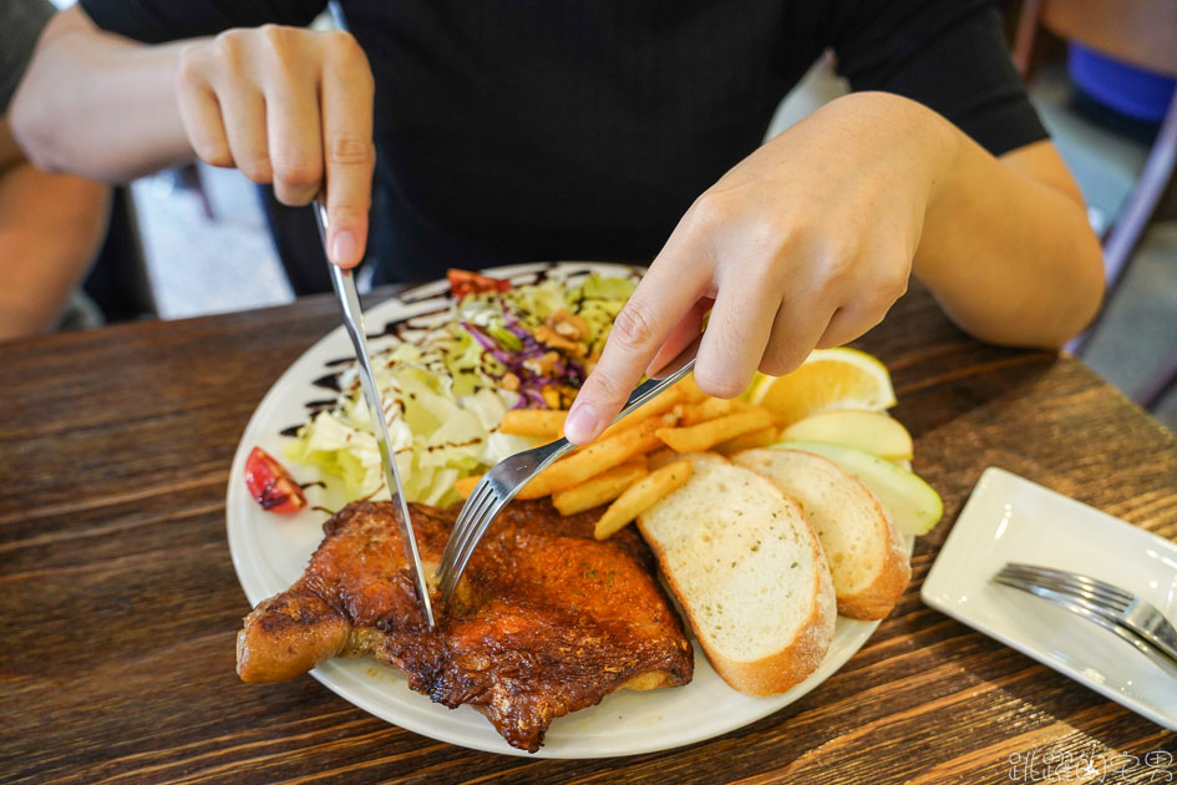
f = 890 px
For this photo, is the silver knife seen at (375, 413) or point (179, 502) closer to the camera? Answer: The silver knife seen at (375, 413).
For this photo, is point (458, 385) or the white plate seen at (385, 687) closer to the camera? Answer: The white plate seen at (385, 687).
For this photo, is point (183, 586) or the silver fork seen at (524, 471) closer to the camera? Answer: The silver fork seen at (524, 471).
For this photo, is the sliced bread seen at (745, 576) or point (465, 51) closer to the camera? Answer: The sliced bread seen at (745, 576).
